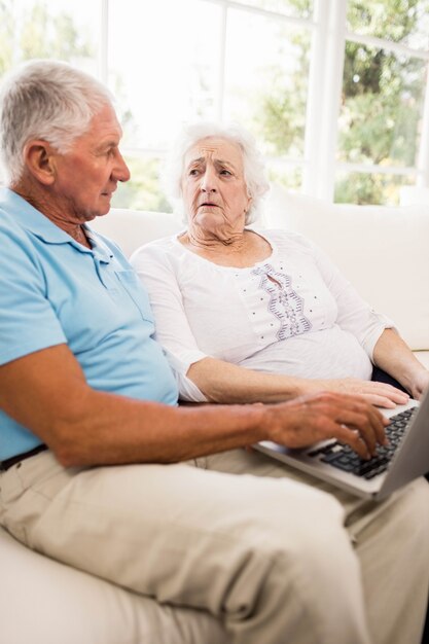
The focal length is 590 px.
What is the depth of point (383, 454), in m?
0.957
